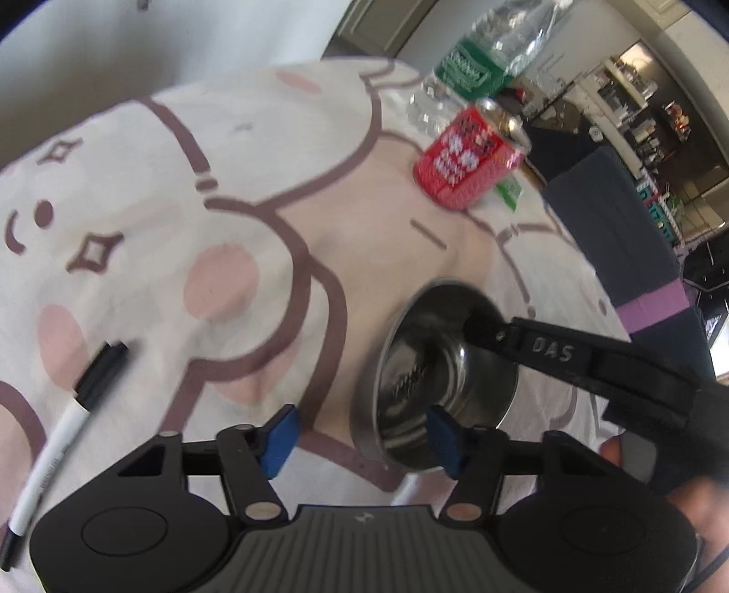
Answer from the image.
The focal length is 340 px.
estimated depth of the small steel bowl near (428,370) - 22 cm.
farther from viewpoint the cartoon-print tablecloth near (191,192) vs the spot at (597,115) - The spot at (597,115).
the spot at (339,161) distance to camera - 25 cm.
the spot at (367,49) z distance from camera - 167 cm.
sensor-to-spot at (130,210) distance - 16 cm.
